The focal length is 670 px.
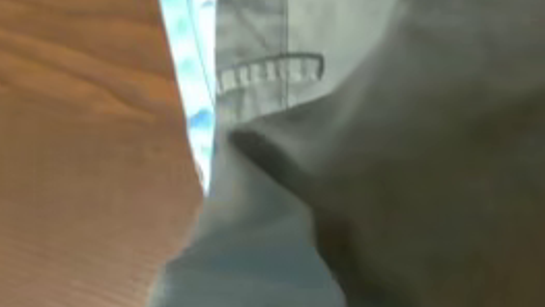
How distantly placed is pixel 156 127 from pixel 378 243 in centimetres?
12.9

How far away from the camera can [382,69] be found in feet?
0.994

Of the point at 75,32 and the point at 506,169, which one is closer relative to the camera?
the point at 506,169

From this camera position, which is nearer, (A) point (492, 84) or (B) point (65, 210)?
(A) point (492, 84)

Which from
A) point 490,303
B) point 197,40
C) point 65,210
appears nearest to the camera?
point 490,303

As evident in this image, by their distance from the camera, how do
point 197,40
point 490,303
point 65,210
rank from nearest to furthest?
point 490,303 < point 197,40 < point 65,210

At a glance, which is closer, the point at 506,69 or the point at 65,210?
the point at 506,69

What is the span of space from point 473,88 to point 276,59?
89 millimetres

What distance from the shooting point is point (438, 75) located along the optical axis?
11.57 inches

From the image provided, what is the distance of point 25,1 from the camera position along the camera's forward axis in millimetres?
389

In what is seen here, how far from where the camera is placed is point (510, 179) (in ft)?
0.931

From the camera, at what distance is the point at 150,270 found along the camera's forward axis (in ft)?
1.131

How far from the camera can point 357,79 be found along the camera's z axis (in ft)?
1.008

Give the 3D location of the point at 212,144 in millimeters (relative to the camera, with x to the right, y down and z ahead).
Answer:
(-30, -5, 327)

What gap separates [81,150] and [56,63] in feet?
0.181

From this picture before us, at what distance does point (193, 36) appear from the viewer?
34.0 centimetres

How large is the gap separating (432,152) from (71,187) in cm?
19.4

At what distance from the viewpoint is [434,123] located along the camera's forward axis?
11.60 inches

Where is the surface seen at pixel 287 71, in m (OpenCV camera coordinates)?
(0.006, -0.039, 0.319)

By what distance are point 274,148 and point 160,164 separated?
0.220 feet

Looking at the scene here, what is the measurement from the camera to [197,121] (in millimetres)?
337

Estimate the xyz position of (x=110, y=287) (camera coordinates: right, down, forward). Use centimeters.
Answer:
(-8.6, 7.1, 35.3)
